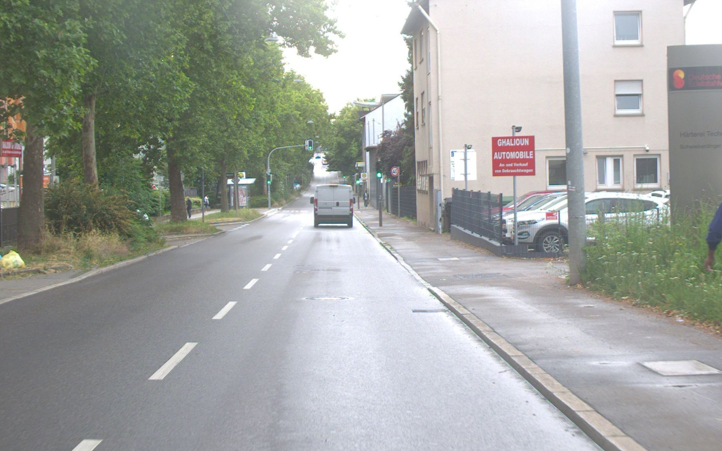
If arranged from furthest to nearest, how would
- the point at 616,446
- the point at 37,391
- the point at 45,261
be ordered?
the point at 45,261 → the point at 37,391 → the point at 616,446

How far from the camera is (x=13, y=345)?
14520 mm

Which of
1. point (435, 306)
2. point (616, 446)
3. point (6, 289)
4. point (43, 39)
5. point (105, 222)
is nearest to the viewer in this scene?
point (616, 446)

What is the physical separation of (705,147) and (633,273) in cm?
311

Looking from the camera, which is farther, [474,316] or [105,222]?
[105,222]

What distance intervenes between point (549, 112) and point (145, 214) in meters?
24.6

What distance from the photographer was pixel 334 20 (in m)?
59.3

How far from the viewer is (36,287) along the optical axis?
23.3 m

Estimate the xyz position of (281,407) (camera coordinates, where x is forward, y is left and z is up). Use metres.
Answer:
(10.27, 0.60, -1.37)

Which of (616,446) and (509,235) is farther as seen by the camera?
(509,235)

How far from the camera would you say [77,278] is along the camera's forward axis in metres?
26.0

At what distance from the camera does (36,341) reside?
14.8 m

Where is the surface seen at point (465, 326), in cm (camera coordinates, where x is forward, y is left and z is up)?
(1693, -131, -125)

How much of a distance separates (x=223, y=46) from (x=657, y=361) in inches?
1705

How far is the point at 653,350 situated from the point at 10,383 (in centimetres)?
598

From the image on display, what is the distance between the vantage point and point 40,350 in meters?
14.2

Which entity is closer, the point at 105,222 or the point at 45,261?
the point at 45,261

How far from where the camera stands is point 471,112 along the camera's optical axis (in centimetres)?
5544

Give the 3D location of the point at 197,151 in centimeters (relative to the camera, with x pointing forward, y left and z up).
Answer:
(5610, 680, 304)

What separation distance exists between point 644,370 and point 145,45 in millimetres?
26677

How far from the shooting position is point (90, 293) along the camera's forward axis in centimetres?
2235

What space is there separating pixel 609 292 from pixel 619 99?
118ft

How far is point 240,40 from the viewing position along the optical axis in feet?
183
